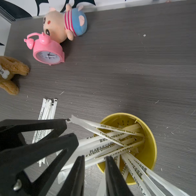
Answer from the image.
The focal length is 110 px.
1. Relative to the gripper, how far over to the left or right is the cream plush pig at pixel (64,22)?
Left: 118mm.
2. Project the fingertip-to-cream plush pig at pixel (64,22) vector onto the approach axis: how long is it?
398mm.
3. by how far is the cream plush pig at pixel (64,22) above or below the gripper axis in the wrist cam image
Up: 140mm.
